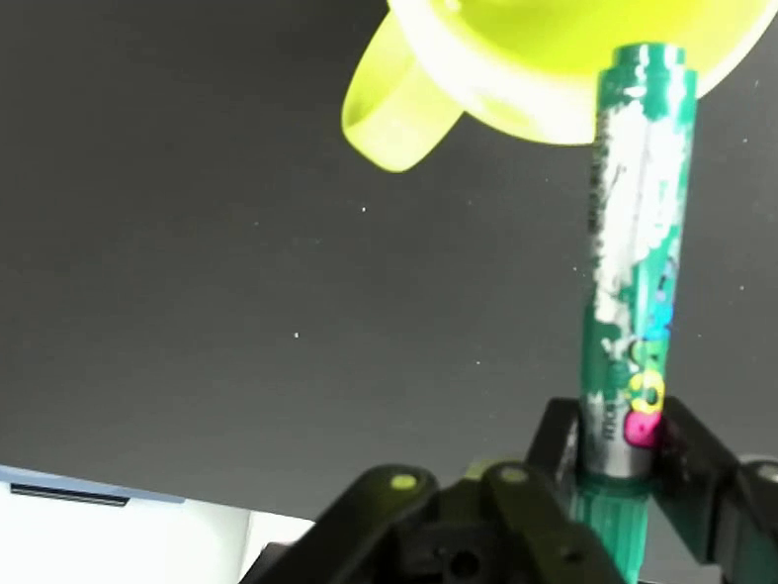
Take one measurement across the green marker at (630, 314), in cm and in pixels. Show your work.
Physical size ≈ 1.7 cm
Opposite edges: (585, 311), (670, 317)
Apparent size = √((670 − 585)² + (317 − 311)²) = 85 px
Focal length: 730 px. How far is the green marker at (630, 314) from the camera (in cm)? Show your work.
Distance = focal length × physical size ÷ apparent size = 730 × 1.7 ÷ 85 = 14.6 cm
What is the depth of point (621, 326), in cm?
14.4
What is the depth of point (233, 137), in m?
0.257
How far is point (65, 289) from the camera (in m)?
0.291
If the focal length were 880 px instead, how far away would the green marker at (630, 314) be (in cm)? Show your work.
Distance = focal length × physical size ÷ apparent size = 880 × 1.7 ÷ 85 = 17.6 cm
